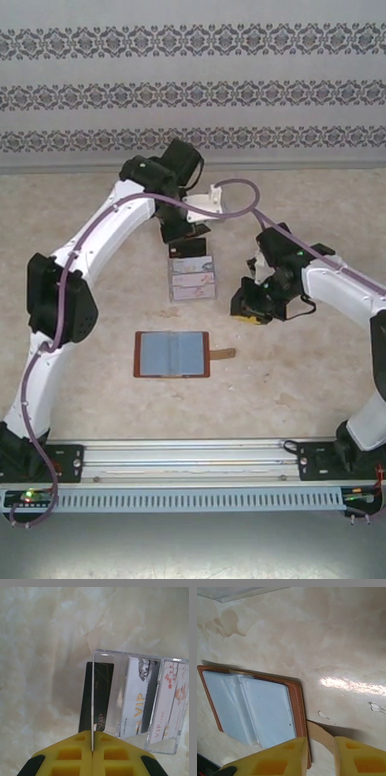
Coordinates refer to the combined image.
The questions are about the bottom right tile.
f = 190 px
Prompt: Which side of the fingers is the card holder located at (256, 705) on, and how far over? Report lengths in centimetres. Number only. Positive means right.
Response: -6.7

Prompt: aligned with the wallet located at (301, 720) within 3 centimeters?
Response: no

